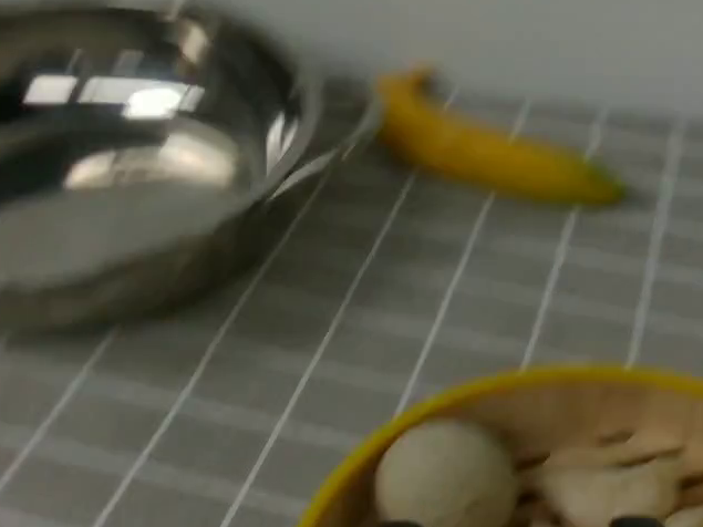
Query: What is the distance between the camera and the pot seen at x=30, y=171? (Unit: cm)
Result: Approx. 57.8 cm
Query: So how far away from us is the steamer seen at x=639, y=382 in this picture? (Unit: cm)
Result: Approx. 35.9 cm
Query: Estimate the camera's range to point x=119, y=109. (Unit: cm)
Result: Approx. 59.5 cm
